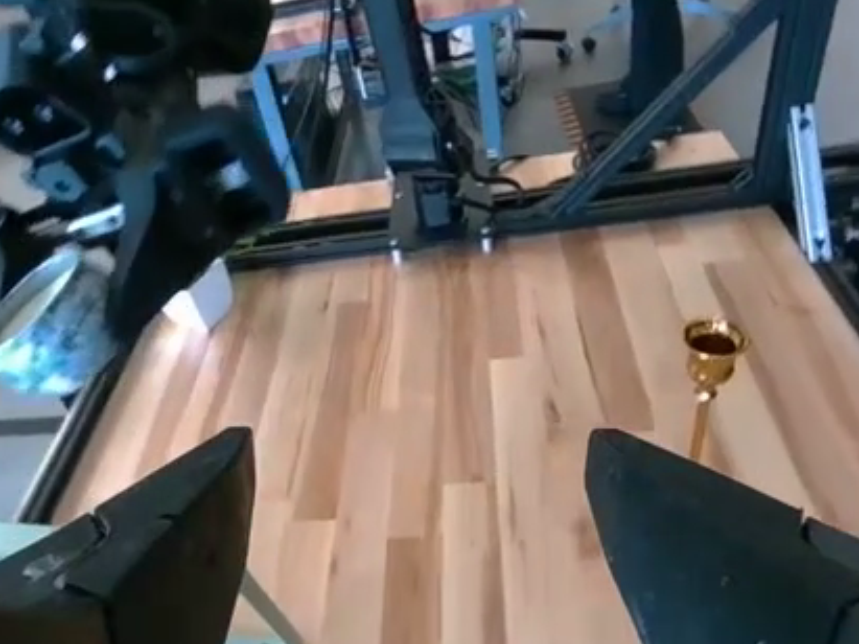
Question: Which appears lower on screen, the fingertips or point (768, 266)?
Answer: the fingertips

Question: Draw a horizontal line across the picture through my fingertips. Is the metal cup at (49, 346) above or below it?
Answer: above

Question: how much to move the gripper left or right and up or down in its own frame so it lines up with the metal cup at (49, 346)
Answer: left by 5.1 in and down by 1.2 in

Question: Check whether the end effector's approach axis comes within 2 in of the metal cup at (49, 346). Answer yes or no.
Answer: no

